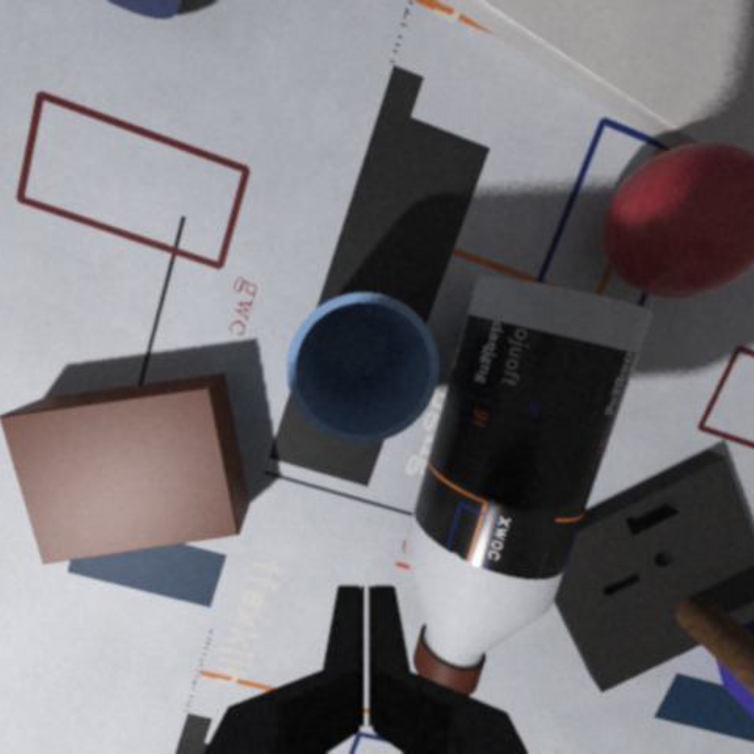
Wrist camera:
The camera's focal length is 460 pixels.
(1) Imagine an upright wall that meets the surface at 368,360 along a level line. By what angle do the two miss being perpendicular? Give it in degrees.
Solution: approx. 0°
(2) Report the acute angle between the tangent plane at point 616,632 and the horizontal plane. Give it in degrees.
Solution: approx. 0°
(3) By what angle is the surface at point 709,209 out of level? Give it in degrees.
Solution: approx. 23°
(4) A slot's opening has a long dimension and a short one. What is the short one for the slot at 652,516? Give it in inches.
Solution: approx. 0.4in
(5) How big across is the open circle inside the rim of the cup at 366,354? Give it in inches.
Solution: approx. 1.7in
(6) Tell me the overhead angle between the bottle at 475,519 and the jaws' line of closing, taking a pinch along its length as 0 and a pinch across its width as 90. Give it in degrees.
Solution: approx. 77°
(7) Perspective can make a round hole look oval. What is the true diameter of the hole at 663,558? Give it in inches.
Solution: approx. 0.4in
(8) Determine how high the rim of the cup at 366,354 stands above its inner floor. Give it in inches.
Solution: approx. 2.4in
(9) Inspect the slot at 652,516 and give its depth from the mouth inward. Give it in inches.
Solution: approx. 0.4in
